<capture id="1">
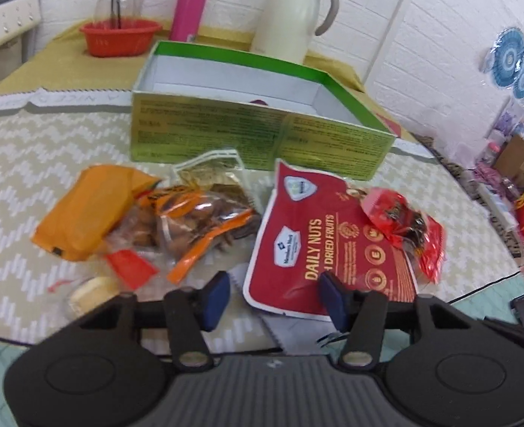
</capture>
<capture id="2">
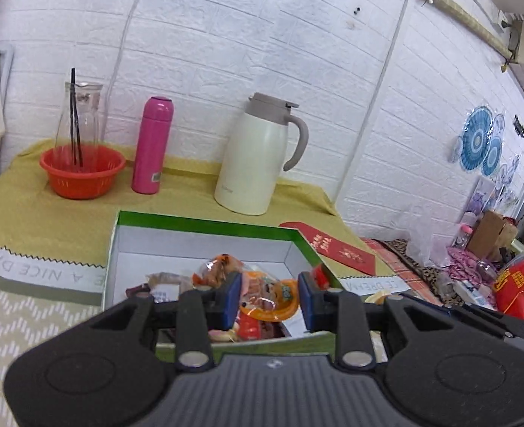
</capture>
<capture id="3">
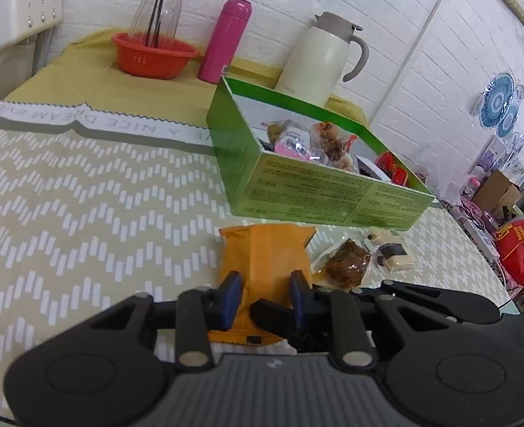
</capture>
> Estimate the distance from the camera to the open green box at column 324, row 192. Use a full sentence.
The open green box at column 324, row 192 appears at a camera distance of 271 mm.
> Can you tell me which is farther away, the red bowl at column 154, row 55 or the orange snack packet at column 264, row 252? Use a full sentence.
Depth comparison of the red bowl at column 154, row 55 and the orange snack packet at column 264, row 252: the farther is the red bowl.
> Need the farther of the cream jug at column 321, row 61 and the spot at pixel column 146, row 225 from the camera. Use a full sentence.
Comparing the cream jug at column 321, row 61 with the spot at pixel column 146, row 225, the object at greater depth is the cream jug at column 321, row 61.
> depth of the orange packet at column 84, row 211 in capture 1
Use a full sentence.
The z-distance from the camera to the orange packet at column 84, row 211 in capture 1 is 162 mm.
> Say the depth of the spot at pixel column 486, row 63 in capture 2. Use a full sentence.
Relative to the camera, the spot at pixel column 486, row 63 in capture 2 sits at a depth of 783 mm.
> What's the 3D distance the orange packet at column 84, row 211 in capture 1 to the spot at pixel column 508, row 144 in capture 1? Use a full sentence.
The direct distance between the orange packet at column 84, row 211 in capture 1 and the spot at pixel column 508, row 144 in capture 1 works out to 1754 mm.
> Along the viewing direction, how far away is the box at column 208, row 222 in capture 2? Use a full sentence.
Measured from the camera, the box at column 208, row 222 in capture 2 is 401 mm away.
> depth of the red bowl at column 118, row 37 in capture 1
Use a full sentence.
The camera is separated from the red bowl at column 118, row 37 in capture 1 by 399 mm.
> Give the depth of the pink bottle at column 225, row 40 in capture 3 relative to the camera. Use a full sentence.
The distance from the camera to the pink bottle at column 225, row 40 in capture 3 is 512 mm.
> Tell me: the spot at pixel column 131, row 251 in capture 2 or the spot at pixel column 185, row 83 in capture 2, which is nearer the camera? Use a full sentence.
Of the spot at pixel column 185, row 83 in capture 2 and the spot at pixel column 131, row 251 in capture 2, the one nearer the lens is the spot at pixel column 131, row 251 in capture 2.
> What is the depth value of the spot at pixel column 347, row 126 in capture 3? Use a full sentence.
The camera is separated from the spot at pixel column 347, row 126 in capture 3 by 480 mm.
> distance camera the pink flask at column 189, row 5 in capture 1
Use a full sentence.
The photo places the pink flask at column 189, row 5 in capture 1 at a depth of 462 mm.
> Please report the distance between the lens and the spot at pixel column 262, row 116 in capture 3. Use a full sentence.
Relative to the camera, the spot at pixel column 262, row 116 in capture 3 sits at a depth of 424 mm.
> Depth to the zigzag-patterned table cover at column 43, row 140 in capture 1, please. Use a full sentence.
The range from the camera to the zigzag-patterned table cover at column 43, row 140 in capture 1 is 224 mm.
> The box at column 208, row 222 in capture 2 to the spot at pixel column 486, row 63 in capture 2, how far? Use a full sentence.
The distance of the box at column 208, row 222 in capture 2 from the spot at pixel column 486, row 63 in capture 2 is about 1301 mm.
